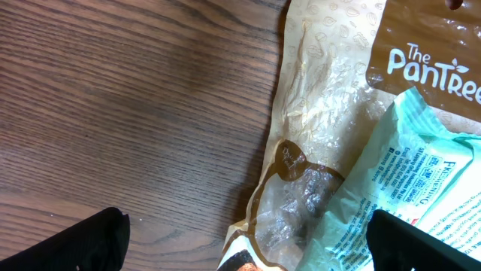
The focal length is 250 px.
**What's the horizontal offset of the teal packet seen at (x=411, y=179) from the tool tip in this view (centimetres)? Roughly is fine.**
7 centimetres to the right, roughly.

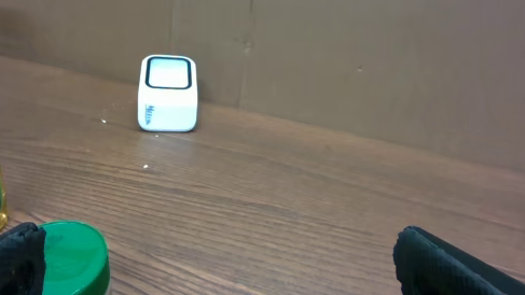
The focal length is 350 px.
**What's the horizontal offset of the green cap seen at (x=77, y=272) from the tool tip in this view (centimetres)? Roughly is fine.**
9 centimetres to the left, roughly.

